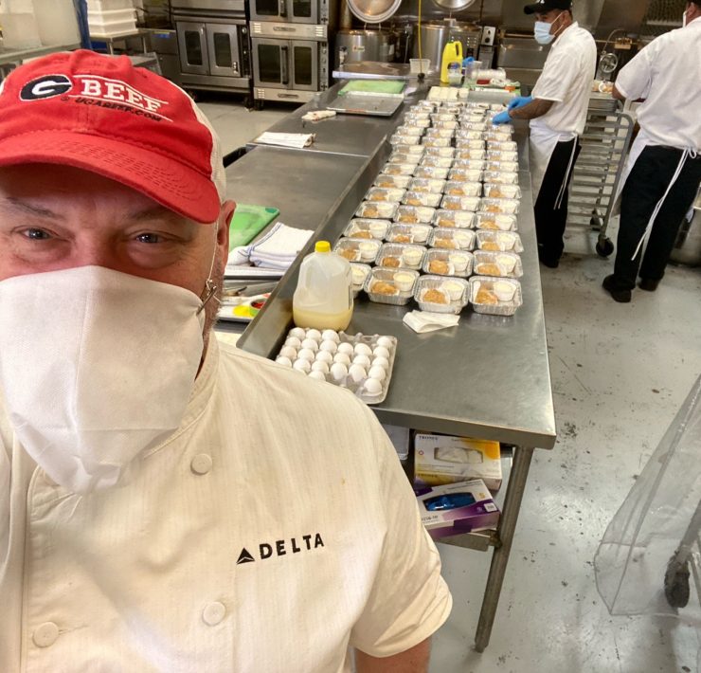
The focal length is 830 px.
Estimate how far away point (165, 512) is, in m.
1.651
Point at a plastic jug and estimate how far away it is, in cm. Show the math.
Location: (323, 291)
Opposite edges: (321, 329), (326, 241)
Apparent size = √((326 − 321)² + (329 − 241)²) = 88 px
Physical size ≈ 26.0 cm
Depth = focal length × physical size / apparent size = 830 × 26.0 / 88 = 245.2 cm
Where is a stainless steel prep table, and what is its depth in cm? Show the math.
Location: (446, 360)
Opposite edges: (317, 152), (495, 610)
Apparent size = √((495 − 317)² + (610 − 152)²) = 491 px
Physical size ≈ 141.0 cm
Depth = focal length × physical size / apparent size = 830 × 141.0 / 491 = 238.4 cm
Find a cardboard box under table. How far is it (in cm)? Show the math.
Location: (457, 508)
Opposite edges: (419, 507), (498, 509)
Apparent size = √((498 − 419)² + (509 − 507)²) = 79 px
Physical size ≈ 22.7 cm
Depth = focal length × physical size / apparent size = 830 × 22.7 / 79 = 238.5 cm
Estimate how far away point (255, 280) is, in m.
2.661
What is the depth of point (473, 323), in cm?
253.5
